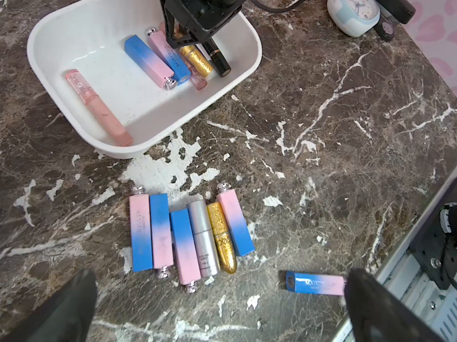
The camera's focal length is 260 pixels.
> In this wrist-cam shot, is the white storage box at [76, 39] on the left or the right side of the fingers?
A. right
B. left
B. left
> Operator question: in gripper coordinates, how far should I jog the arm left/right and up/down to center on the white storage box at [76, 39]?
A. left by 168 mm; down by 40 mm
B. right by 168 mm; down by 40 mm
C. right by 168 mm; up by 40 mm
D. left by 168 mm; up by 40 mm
D. left by 168 mm; up by 40 mm
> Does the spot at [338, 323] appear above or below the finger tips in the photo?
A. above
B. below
B. below
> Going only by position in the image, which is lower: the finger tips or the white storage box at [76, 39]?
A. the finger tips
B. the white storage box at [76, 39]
A. the finger tips
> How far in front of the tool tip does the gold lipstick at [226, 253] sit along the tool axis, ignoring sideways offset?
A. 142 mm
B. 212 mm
A. 142 mm
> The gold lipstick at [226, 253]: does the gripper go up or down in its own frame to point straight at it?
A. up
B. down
B. down
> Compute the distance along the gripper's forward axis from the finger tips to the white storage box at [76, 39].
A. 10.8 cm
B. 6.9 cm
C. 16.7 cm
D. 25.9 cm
D. 25.9 cm
